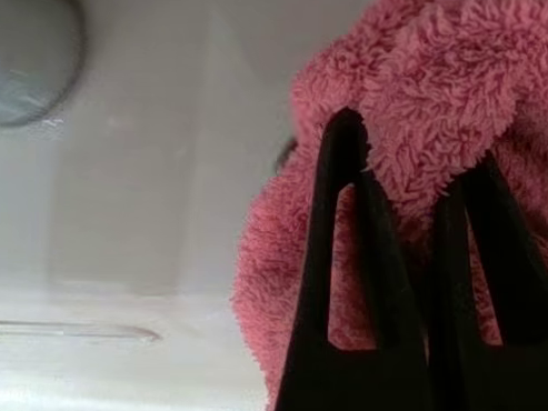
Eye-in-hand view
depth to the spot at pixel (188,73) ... 8.1 in
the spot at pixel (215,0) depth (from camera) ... 8.1 in
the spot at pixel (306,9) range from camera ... 7.7 in
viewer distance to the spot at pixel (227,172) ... 7.8 in
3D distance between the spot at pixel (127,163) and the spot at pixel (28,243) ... 1.5 in
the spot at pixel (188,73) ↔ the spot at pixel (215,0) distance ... 0.9 in
